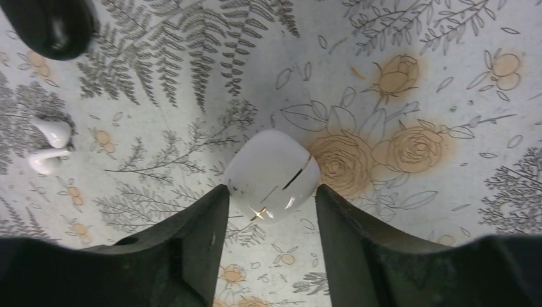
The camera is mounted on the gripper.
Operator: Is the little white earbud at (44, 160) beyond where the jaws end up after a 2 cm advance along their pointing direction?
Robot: yes
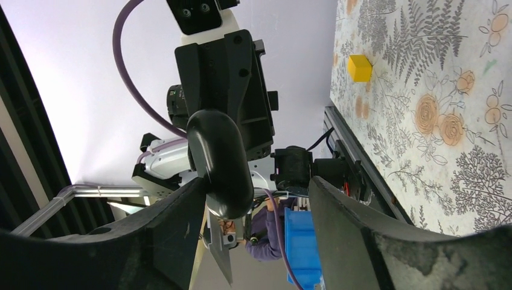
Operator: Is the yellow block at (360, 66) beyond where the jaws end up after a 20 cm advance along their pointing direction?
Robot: yes
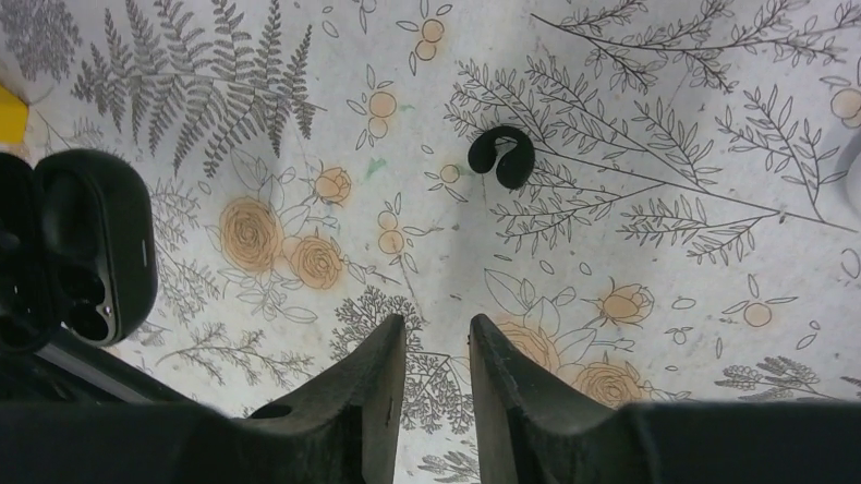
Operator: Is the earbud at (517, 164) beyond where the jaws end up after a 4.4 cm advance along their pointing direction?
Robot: yes
